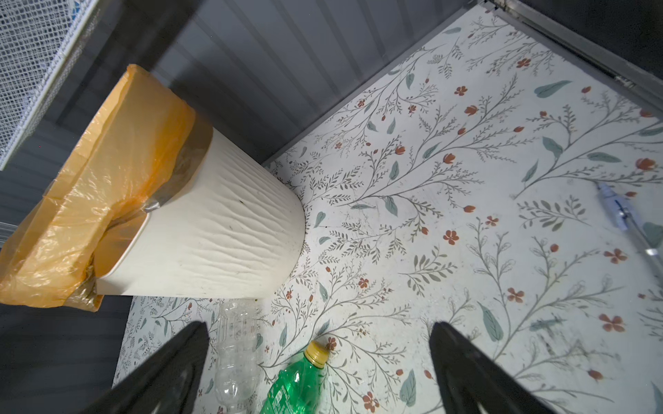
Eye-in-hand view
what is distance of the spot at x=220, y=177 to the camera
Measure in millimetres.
279 millimetres

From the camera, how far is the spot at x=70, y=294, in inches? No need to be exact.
8 inches

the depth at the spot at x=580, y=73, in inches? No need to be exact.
11 inches

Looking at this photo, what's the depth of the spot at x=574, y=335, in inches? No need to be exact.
8 inches

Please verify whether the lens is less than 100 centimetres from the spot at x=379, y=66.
Yes

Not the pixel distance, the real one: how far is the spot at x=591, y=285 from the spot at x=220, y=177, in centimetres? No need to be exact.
38 centimetres

